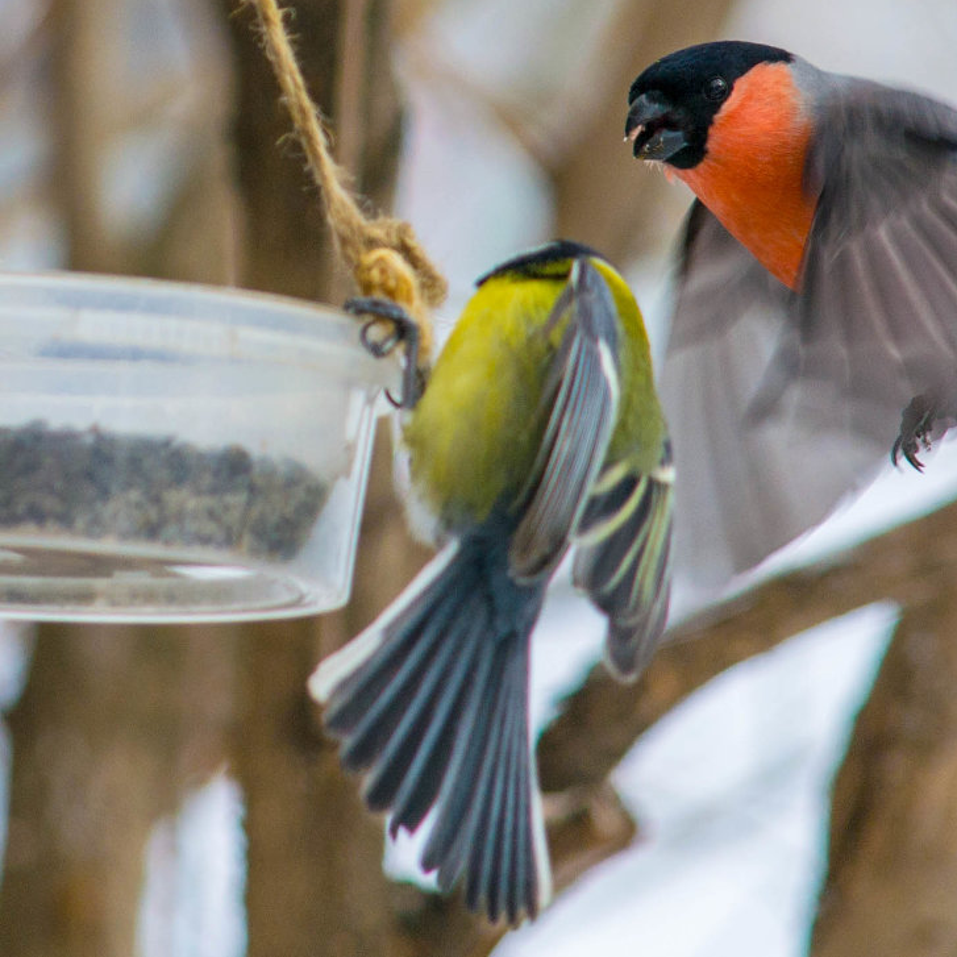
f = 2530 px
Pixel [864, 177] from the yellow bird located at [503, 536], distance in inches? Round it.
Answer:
4
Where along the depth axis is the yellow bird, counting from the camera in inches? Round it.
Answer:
19
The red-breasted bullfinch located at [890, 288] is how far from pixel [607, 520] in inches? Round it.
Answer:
3
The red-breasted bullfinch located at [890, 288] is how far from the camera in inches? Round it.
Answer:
17
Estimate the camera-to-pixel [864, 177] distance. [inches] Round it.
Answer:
18
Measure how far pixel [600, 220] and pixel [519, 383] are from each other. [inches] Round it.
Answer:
8
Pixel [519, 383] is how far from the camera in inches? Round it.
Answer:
19
